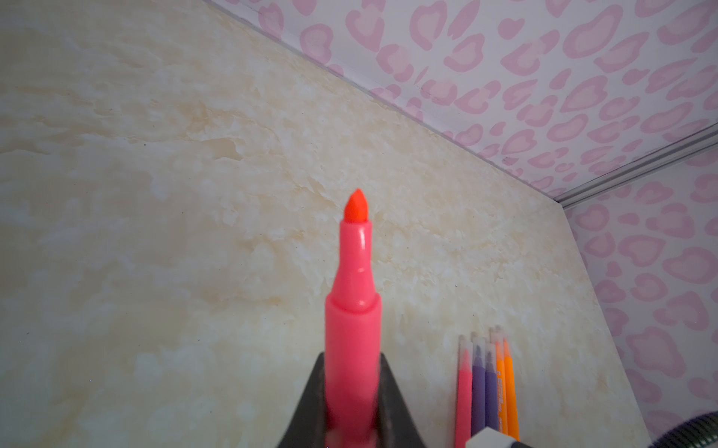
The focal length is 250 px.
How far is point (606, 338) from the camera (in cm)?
54.7
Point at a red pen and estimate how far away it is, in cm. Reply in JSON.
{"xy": [352, 419], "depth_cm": 6.2}
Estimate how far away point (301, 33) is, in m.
0.42
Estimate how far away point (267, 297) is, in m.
0.25
